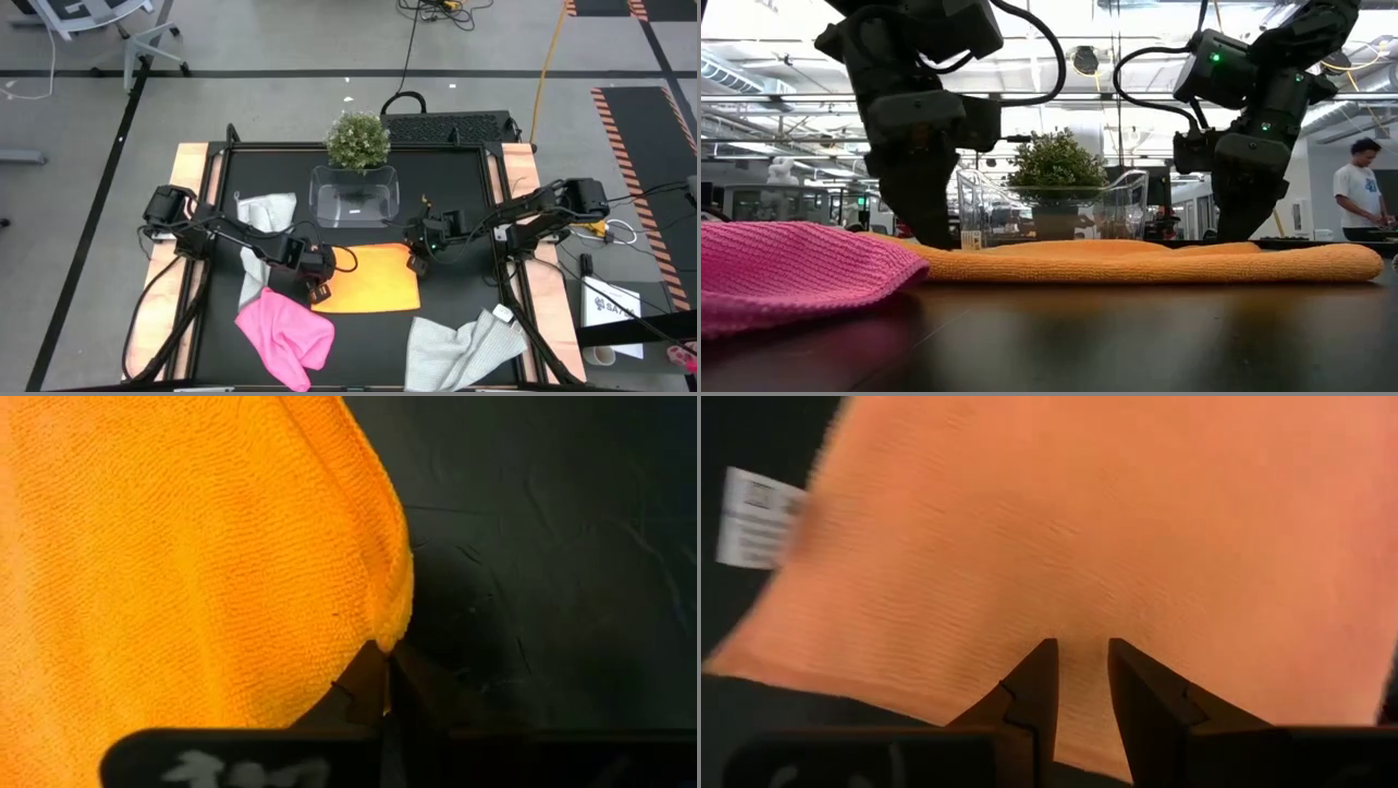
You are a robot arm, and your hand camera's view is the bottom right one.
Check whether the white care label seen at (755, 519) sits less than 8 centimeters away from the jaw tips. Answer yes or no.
no
